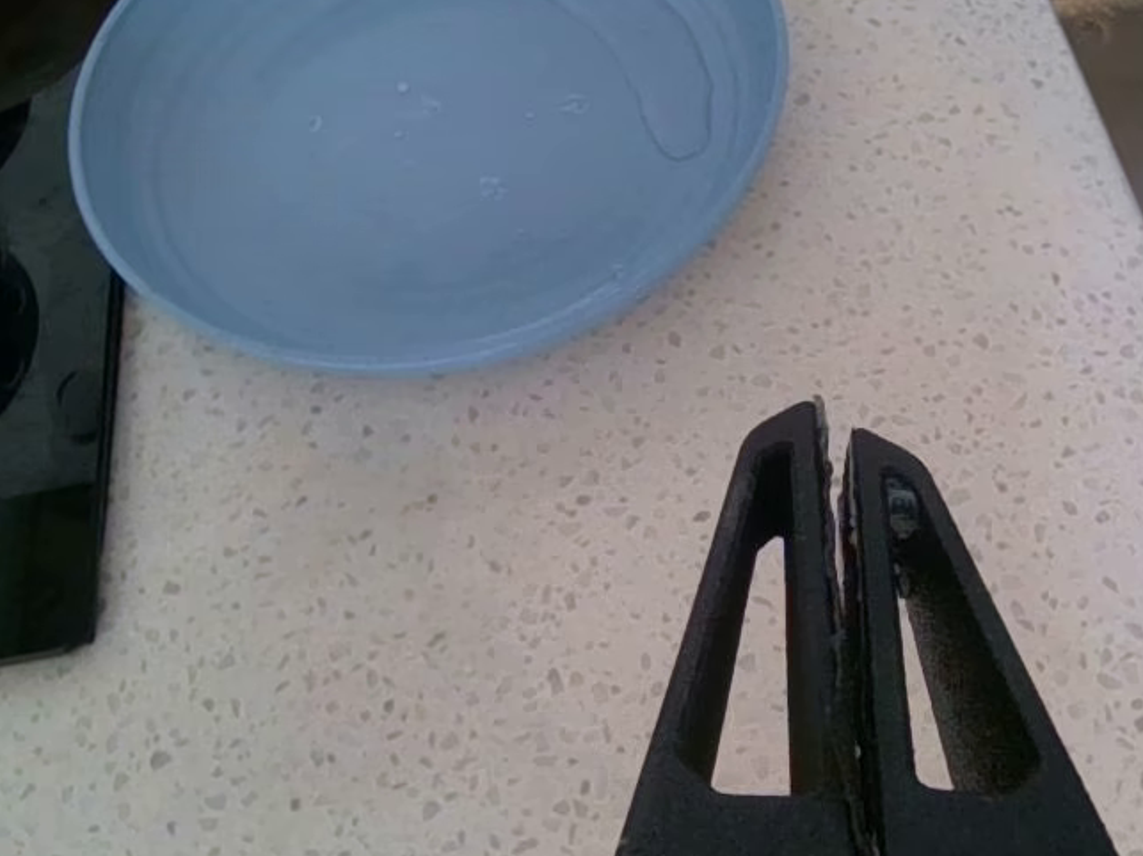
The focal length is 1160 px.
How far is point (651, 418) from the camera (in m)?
0.304
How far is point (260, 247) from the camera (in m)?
0.332
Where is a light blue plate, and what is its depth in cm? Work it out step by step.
Location: (434, 87)
Edges: (75, 109), (779, 109)
Apparent span = 779 − 75 = 704 px
True span ≈ 20.2 cm
Depth = focal length × true span ÷ apparent span = 1160 × 20.2 ÷ 704 = 33.3 cm
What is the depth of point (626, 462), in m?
0.299
